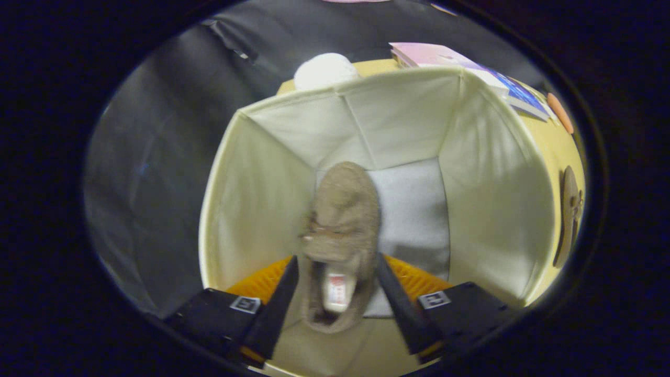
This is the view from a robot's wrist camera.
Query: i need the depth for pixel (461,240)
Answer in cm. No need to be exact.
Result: 15
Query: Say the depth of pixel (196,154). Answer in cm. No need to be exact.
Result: 32
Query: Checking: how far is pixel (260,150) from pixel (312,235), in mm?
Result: 127
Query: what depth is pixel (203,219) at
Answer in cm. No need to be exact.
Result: 9
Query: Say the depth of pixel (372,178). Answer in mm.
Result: 224
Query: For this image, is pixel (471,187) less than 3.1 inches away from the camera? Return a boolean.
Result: false
